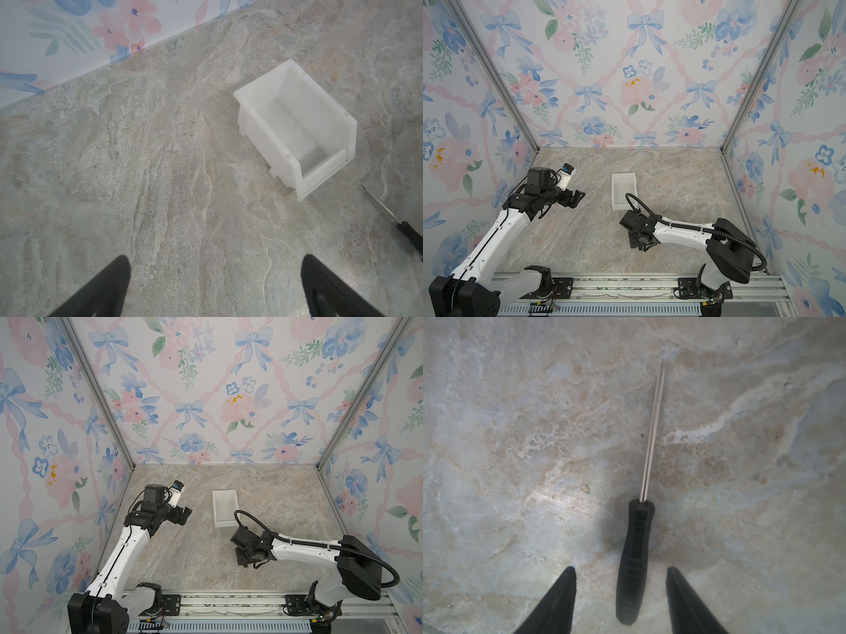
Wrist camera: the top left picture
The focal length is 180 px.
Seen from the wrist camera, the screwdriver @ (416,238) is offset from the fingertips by 29.1cm right.
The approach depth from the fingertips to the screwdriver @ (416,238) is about 11.9cm.
